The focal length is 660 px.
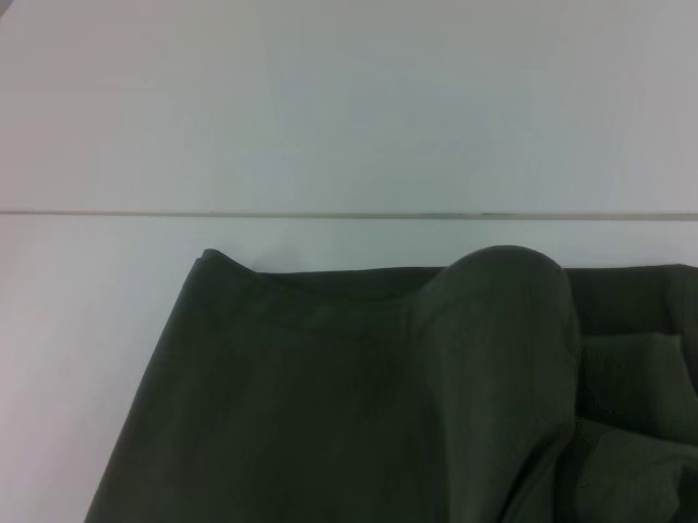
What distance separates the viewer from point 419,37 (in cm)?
44.1

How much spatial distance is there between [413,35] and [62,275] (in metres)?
0.283

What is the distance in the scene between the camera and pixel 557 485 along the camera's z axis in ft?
0.721

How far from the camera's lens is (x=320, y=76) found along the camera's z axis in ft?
1.505

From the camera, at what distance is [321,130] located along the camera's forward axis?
42.7 cm

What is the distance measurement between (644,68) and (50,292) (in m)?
0.382

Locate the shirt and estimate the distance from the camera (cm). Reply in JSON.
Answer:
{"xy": [361, 403], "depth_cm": 29.0}

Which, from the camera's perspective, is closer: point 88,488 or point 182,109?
point 88,488

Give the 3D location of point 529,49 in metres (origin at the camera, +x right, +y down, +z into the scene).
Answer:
(0.103, -0.128, 0.396)

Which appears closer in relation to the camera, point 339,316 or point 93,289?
point 339,316

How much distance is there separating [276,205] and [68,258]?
0.156 metres

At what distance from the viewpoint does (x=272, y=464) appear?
27.9cm

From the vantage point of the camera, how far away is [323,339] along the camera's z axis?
0.314 m

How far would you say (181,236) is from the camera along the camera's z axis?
1.373 feet

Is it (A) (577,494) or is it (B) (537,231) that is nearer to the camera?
(A) (577,494)

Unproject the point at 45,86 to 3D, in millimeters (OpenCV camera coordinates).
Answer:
(-281, -160, 605)

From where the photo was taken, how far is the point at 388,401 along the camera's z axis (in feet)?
0.941

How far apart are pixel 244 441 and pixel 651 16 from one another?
0.317 m
